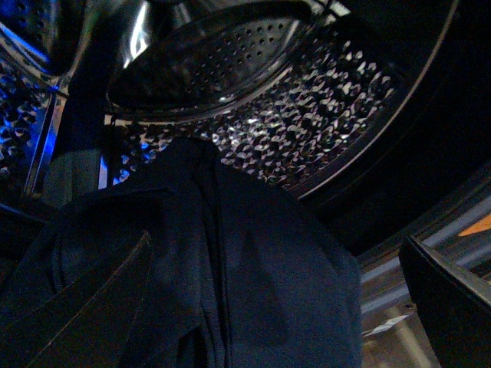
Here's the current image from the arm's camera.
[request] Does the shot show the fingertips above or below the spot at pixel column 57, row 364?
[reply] above
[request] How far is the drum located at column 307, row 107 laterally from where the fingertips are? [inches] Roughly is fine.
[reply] 4 right
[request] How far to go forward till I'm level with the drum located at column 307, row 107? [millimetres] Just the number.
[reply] 407
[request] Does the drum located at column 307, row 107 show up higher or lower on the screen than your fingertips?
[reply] higher
